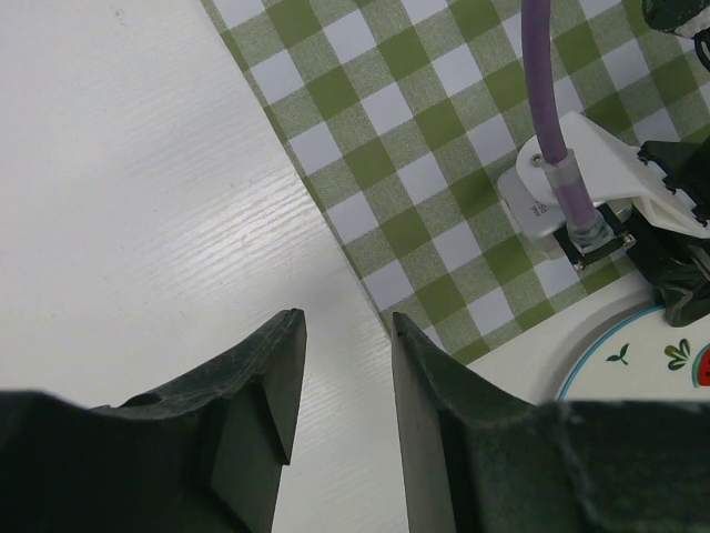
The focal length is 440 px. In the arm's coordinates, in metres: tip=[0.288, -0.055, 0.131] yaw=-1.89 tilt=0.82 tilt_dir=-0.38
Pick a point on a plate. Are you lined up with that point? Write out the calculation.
Plate: pixel (645, 360)
Going straight down, the gripper lands at: (341, 281)
Error right in the picture ≈ 0.205 m
Error up in the picture ≈ -0.052 m
Picture right, in the arm's axes = (cos(yaw), sin(yaw)) = (cos(-1.89), sin(-1.89)) = (-0.314, -0.949)
Picture up, in the arm's axes = (-sin(yaw), cos(yaw)) = (0.949, -0.314)
Move = error right × picture right + error up × picture up = 0.205 × (-0.314, -0.949) + (-0.052) × (0.949, -0.314) = (-0.114, -0.178) m
Target = tip + move = (0.288, -0.055) + (-0.114, -0.178) = (0.174, -0.233) m
Distance to move = √((-0.114)² + (-0.178)²) = 0.211 m
Lined up (within 0.02 m)? 0.211 ≥ 0.02, so no
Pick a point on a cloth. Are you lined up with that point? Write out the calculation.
Cloth: pixel (393, 100)
Going straight down, the gripper lands at: (341, 281)
Error right in the picture ≈ 0.031 m
Error up in the picture ≈ 0.112 m
Picture right, in the arm's axes = (cos(yaw), sin(yaw)) = (cos(-1.89), sin(-1.89)) = (-0.314, -0.949)
Picture up, in the arm's axes = (-sin(yaw), cos(yaw)) = (0.949, -0.314)
Move = error right × picture right + error up × picture up = 0.031 × (-0.314, -0.949) + 0.112 × (0.949, -0.314) = (0.097, -0.065) m
Target = tip + move = (0.288, -0.055) + (0.097, -0.065) = (0.385, -0.120) m
Distance to move = √(0.097² + (-0.065)²) = 0.117 m
Lined up (within 0.02 m)? 0.117 ≥ 0.02, so no
